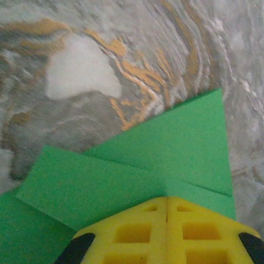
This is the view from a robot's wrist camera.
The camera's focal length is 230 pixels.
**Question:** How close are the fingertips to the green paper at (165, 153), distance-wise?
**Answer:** 2.6 centimetres.

